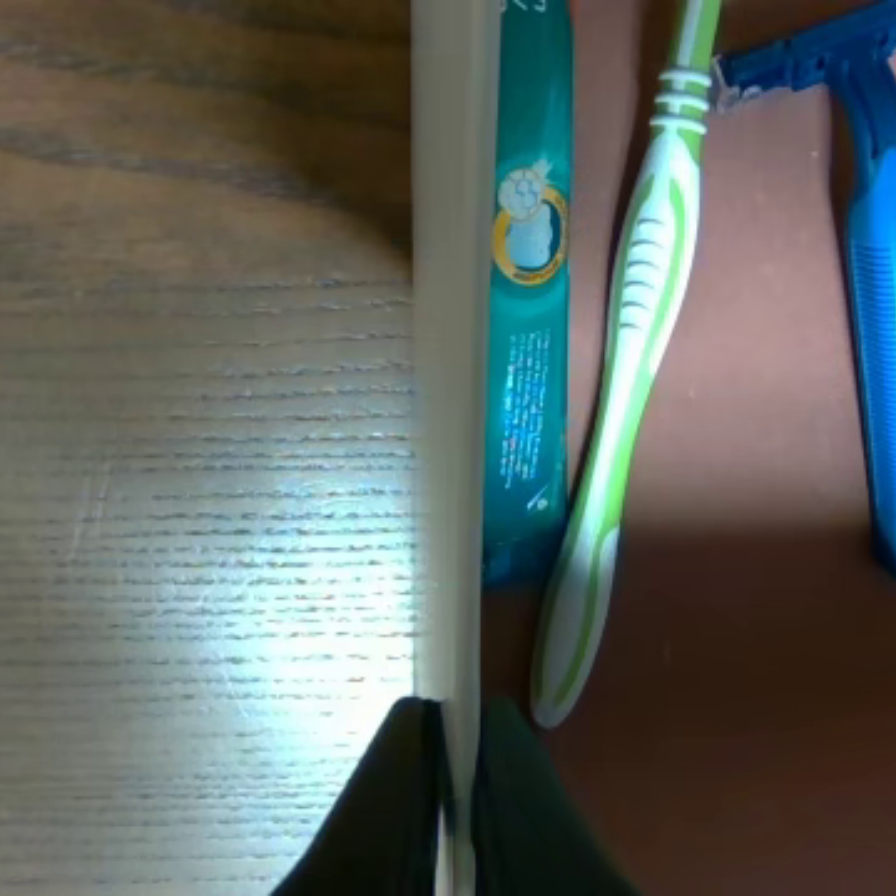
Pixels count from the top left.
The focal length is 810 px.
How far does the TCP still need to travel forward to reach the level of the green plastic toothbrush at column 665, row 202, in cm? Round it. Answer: 8
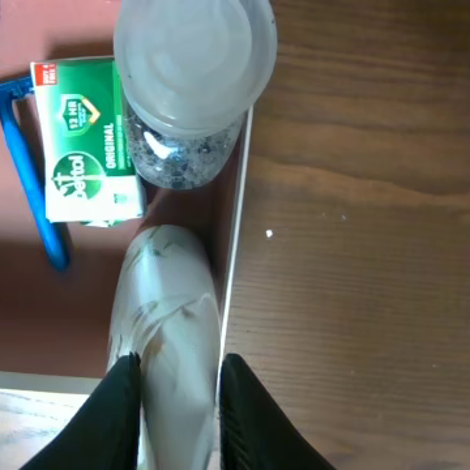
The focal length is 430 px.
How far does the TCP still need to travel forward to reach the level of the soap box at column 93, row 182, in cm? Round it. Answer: 15
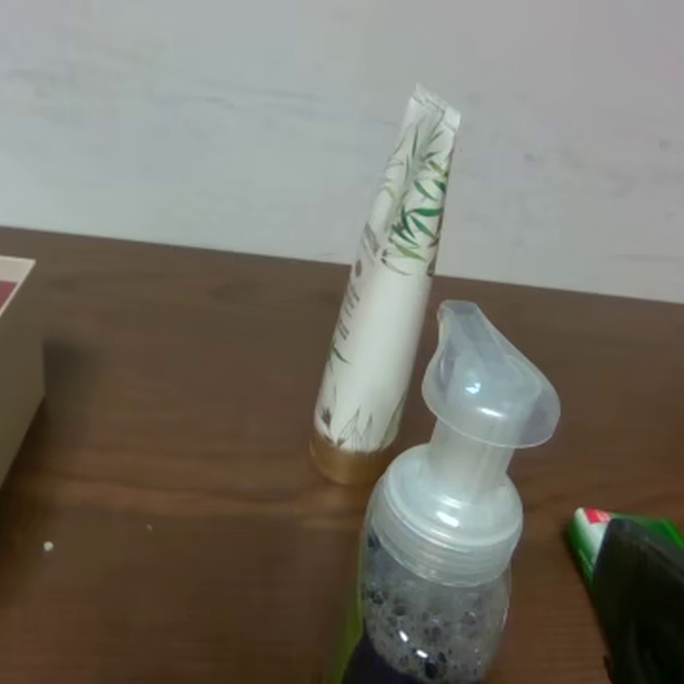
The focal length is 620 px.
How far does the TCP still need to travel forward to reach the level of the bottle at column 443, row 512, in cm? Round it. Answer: 6
